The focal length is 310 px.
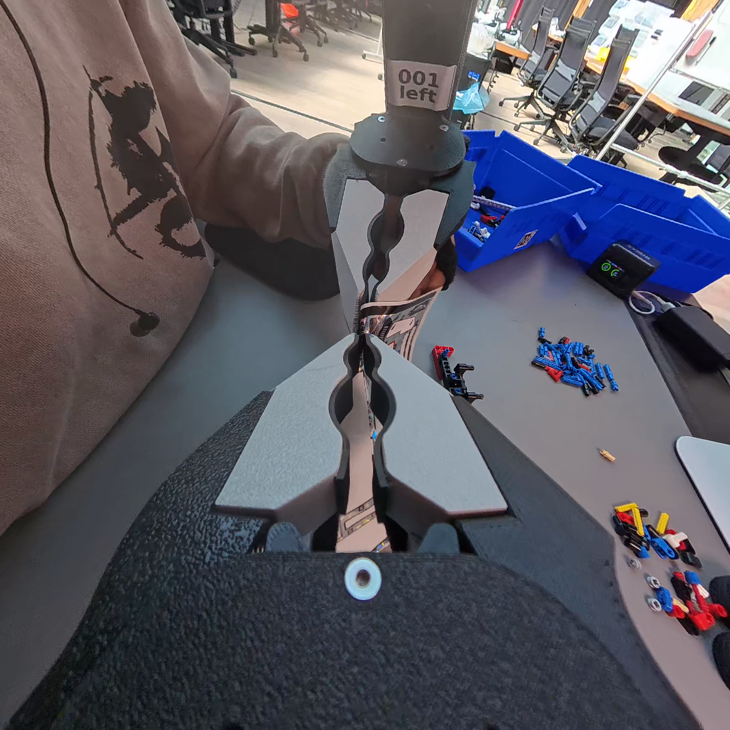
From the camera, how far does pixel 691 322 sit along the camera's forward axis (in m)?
0.452

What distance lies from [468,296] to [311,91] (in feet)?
12.351

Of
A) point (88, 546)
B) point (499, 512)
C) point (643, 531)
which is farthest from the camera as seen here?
point (643, 531)

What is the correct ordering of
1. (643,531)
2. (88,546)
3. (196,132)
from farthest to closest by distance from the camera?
(196,132) → (643,531) → (88,546)

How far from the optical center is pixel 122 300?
21.3 cm

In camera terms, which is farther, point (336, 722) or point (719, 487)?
point (719, 487)

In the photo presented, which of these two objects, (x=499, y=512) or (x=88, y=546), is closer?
(x=499, y=512)

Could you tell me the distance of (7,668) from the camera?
0.491 ft

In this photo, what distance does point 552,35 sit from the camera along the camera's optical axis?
4.161 m

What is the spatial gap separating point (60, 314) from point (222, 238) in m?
0.217

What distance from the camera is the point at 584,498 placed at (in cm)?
27.5

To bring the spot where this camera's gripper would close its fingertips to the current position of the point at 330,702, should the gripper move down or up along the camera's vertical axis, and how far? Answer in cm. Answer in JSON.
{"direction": "down", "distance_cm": 5.6}

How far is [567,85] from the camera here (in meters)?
3.309

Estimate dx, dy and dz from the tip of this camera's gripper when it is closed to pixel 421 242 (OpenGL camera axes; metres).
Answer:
(0.031, 0.053, -0.015)

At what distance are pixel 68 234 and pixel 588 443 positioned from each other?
448mm

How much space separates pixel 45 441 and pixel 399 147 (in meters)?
0.270

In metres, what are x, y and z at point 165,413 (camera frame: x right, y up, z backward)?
(-0.155, -0.037, -0.239)

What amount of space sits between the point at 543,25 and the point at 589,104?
7.418ft

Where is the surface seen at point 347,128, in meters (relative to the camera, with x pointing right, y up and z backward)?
(-0.156, 2.083, -2.700)

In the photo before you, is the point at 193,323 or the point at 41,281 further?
the point at 193,323

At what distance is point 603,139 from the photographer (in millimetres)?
2593

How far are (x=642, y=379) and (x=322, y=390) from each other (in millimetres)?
476

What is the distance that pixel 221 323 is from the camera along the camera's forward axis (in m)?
0.300

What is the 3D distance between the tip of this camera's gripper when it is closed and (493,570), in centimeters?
11.5

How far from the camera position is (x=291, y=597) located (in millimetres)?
47

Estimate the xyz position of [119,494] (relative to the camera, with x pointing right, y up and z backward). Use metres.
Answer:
(-0.161, -0.085, -0.201)

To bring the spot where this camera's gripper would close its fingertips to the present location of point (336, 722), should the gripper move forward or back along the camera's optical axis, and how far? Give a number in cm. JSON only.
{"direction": "back", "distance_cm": 11.6}
